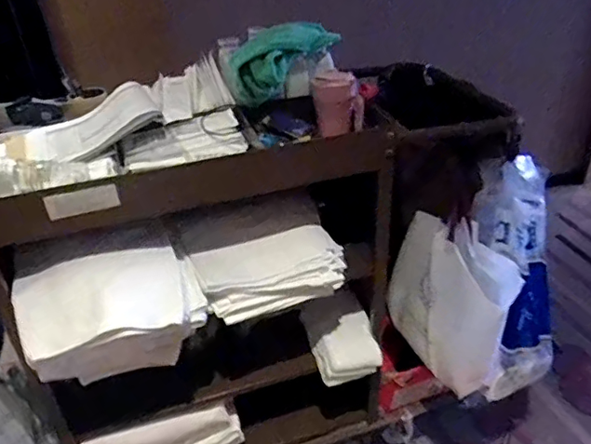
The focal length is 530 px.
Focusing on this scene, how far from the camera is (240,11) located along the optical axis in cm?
150.6

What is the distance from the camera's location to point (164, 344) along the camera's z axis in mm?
1024

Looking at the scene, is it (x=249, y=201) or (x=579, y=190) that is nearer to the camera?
(x=249, y=201)

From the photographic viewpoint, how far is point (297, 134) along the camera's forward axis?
1.047 meters

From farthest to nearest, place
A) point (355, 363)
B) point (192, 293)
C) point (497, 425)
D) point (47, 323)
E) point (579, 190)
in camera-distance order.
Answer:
1. point (579, 190)
2. point (497, 425)
3. point (355, 363)
4. point (192, 293)
5. point (47, 323)

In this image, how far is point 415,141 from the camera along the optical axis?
107.2cm

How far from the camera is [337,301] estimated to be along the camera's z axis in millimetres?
1346

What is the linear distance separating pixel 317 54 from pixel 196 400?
839mm

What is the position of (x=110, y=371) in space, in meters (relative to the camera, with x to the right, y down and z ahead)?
(-0.359, 0.291, 1.018)

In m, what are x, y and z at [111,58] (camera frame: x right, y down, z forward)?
(-0.589, -0.523, 1.678)

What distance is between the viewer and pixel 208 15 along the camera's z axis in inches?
61.11

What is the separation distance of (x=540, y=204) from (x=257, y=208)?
0.626 meters

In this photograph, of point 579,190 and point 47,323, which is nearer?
point 47,323

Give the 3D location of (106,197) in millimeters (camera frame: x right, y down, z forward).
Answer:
(-308, -39, 857)

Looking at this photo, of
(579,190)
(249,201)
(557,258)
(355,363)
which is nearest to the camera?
(249,201)

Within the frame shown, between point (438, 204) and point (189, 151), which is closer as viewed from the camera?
point (189, 151)

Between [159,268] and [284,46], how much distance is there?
499 millimetres

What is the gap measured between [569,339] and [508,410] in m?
0.418

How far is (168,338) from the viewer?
1016 mm

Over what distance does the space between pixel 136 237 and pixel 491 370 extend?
0.840 m

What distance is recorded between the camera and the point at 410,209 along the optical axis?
120.7 cm

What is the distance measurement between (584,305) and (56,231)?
6.284 ft

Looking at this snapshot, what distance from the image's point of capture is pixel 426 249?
120.5 centimetres
